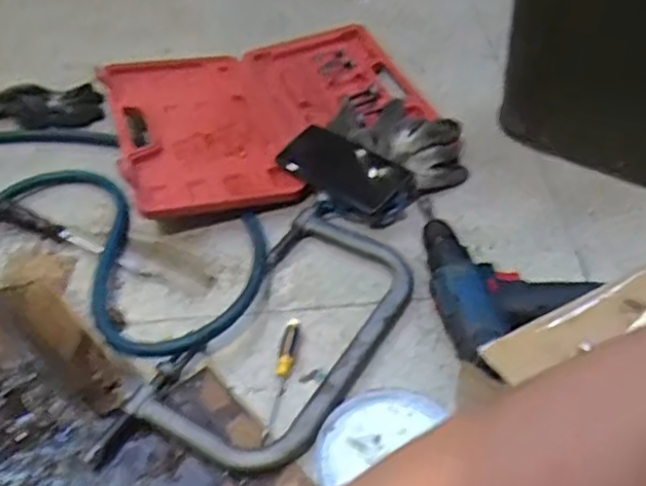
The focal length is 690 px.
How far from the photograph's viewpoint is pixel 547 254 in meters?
0.732

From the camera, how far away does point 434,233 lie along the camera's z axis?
0.721 m

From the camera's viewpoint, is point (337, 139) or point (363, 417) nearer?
point (363, 417)

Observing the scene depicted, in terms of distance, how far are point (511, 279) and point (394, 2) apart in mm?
551

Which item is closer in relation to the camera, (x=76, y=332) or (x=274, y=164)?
(x=76, y=332)

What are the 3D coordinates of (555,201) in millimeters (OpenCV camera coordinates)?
(261, -47, 774)

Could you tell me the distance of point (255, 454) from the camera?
57.8 centimetres

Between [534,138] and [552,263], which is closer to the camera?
[552,263]

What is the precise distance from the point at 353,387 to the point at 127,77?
543 millimetres

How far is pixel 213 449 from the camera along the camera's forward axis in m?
0.585

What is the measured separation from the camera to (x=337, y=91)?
3.098 feet

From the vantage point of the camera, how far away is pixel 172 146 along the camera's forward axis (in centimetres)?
86.4

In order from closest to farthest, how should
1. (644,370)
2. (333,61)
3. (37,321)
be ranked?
(644,370) < (37,321) < (333,61)

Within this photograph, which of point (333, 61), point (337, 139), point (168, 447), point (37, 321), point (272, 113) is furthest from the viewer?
point (333, 61)

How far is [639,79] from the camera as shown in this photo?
2.768ft

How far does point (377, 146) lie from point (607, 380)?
0.618 meters

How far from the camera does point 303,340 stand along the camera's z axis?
2.211ft

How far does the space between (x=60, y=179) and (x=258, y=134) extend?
0.259 meters

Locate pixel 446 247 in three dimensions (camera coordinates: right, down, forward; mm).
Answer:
(123, 5, 686)

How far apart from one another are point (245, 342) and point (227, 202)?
17.8 cm

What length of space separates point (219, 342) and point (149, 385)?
89mm

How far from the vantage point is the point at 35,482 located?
0.596m

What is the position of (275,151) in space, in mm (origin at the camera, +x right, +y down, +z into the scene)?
(-59, -112, 847)
